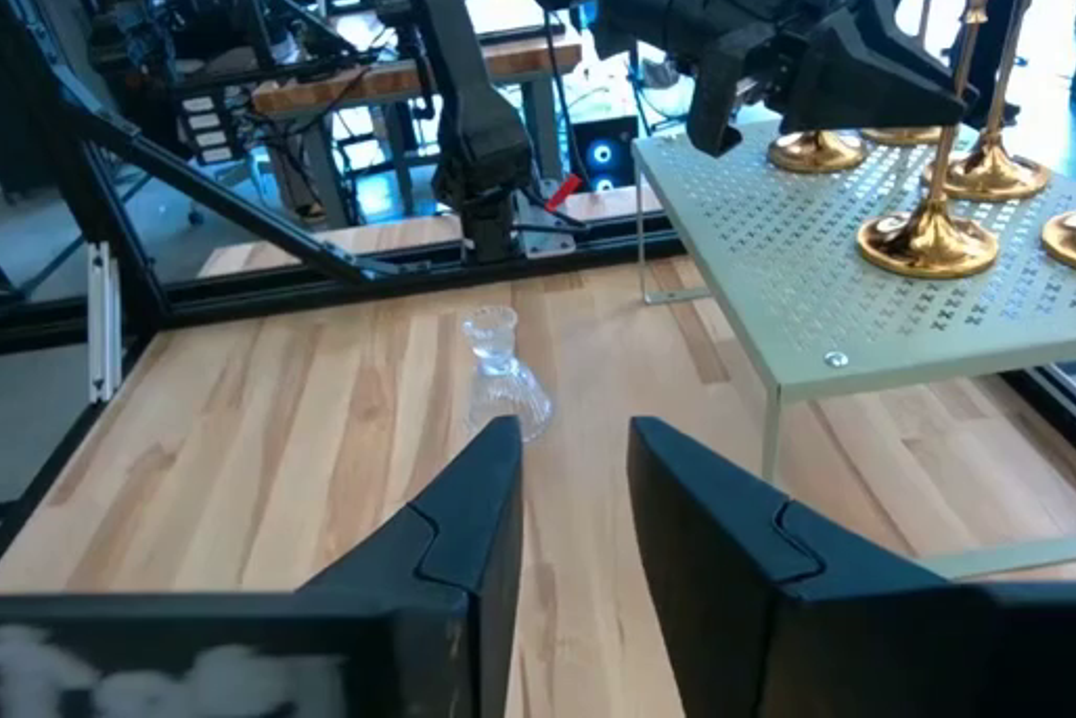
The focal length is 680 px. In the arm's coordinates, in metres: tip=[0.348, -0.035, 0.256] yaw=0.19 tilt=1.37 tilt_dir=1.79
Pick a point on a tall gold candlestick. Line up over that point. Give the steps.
Tall gold candlestick: at (991, 174)
Going straight down, the gripper lands: below the image
Offset right in the image ≈ 0.251 m
Offset up in the image ≈ 0.303 m
Image right, in the arm's axes = (cos(yaw), sin(yaw)) = (cos(0.19), sin(0.19)) = (0.982, 0.189)
Image up, in the arm's axes = (-sin(yaw), cos(yaw)) = (-0.189, 0.982)
Move = offset right * image right + offset up * image up = 0.251 * (0.982, 0.189) + 0.303 * (-0.189, 0.982) = (0.189, 0.345) m
New position = tip + move = (0.348, -0.035) + (0.189, 0.345) = (0.537, 0.310) m
Length of the move = sqrt(0.189^2 + 0.345^2) = 0.393 m
Already lined up (within 0.02 m)? 0.393 >= 0.02, so no
